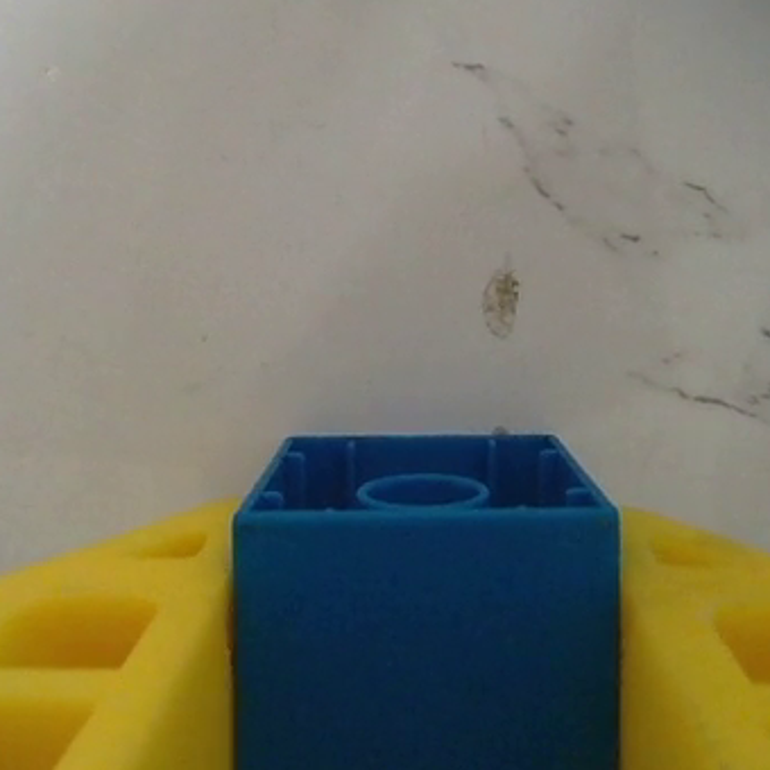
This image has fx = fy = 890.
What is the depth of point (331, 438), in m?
0.099
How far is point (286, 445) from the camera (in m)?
0.097
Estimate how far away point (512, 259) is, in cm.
10.4
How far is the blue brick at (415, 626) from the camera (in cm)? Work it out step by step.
Actual span ~ 3.3 cm
Edges: (234, 626), (619, 626)
Apparent span = 619 - 234 = 385 px
Depth = focal length * actual span / apparent span = 890 * 3.3 / 385 = 7.6 cm
